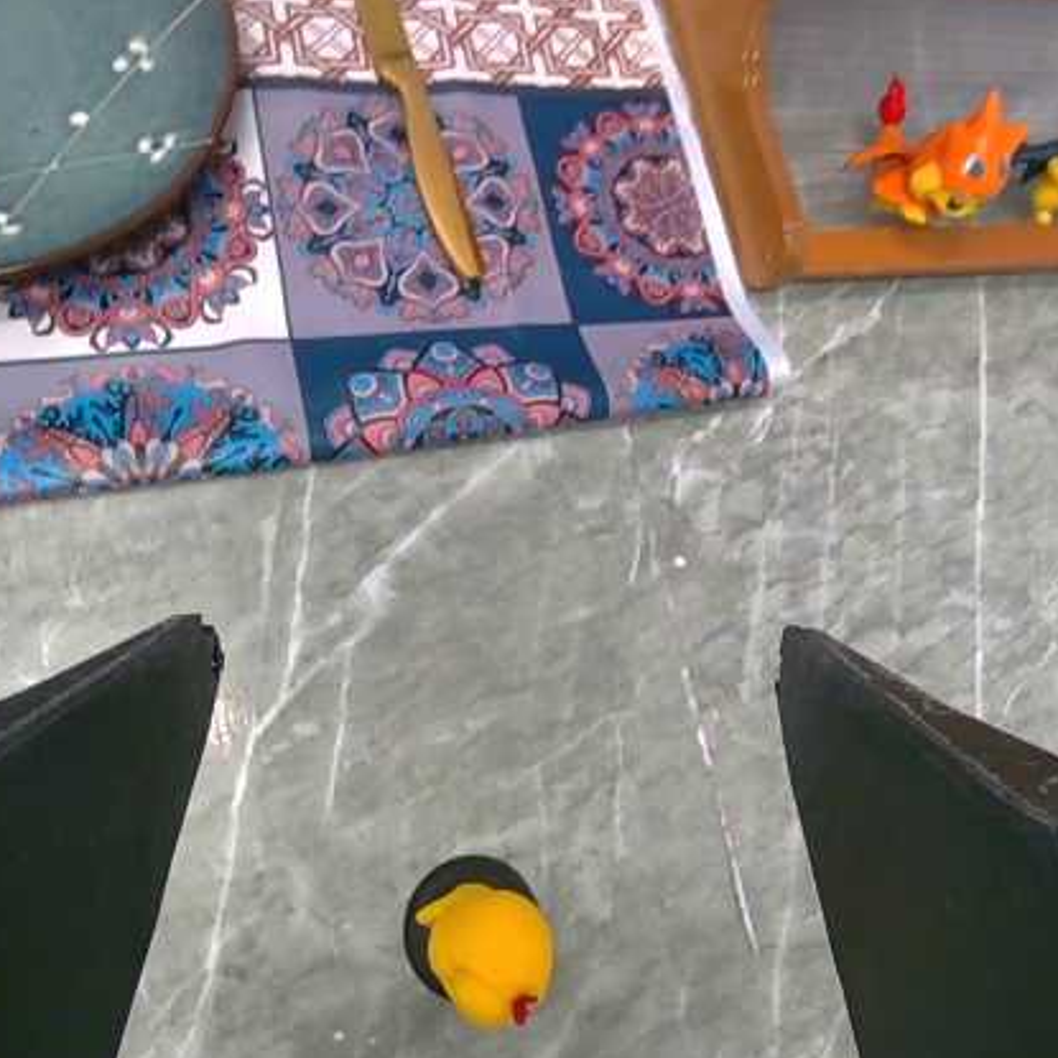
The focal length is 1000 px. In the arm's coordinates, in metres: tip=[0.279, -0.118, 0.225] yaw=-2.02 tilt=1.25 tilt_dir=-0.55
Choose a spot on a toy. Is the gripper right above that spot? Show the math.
Toy: at (478, 942)
Going straight down, the gripper lands at: (351, 784)
Offset right in the image ≈ 0.034 m
Offset up in the image ≈ -0.048 m
Image right, in the arm's axes = (cos(yaw), sin(yaw)) = (cos(-2.02), sin(-2.02)) = (-0.434, -0.901)
Image up, in the arm's axes = (-sin(yaw), cos(yaw)) = (0.901, -0.434)
Move = offset right × image right + offset up × image up = 0.034 × (-0.434, -0.901) + (-0.048) × (0.901, -0.434) = (-0.058, -0.010) m
Goal = tip + move = (0.279, -0.118) + (-0.058, -0.010) = (0.221, -0.128) m
Length of the move = √((-0.058)² + (-0.010)²) = 0.059 m
Lined up (within 0.02 m)? 0.059 ≥ 0.02, so no
